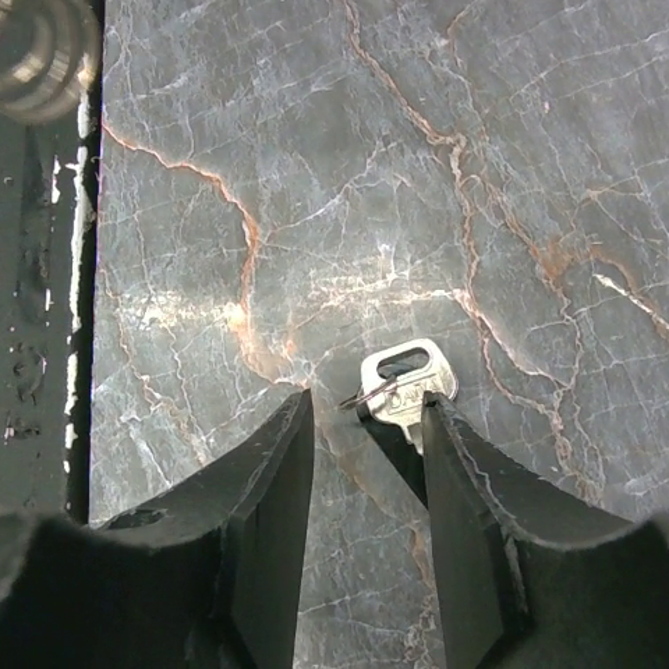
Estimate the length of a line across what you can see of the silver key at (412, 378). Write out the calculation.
Physical span: about 2.6 cm
Endpoints: (380, 422), (436, 347)
Span in pixels = sqrt((436 - 380)^2 + (422 - 347)^2) = 94 px
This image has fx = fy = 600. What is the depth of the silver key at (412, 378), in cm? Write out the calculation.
Depth = focal length * physical span / span in pixels = 600 * 2.6 / 94 = 16.6 cm
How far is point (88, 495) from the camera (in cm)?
17.0
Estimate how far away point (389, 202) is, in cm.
17.8
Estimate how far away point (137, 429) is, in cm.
17.1
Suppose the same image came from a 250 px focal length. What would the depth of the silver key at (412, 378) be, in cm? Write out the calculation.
Depth = focal length * physical span / span in pixels = 250 * 2.6 / 94 = 6.9 cm
